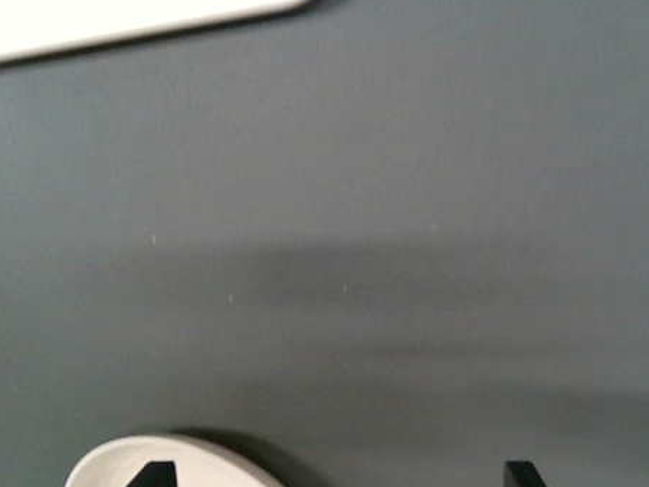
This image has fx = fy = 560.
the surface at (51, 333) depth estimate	35 cm.
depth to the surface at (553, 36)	21 cm.
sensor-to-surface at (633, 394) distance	22 cm.
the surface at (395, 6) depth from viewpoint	23 cm.
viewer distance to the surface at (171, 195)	29 cm.
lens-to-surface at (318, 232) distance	26 cm.
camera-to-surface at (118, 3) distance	27 cm.
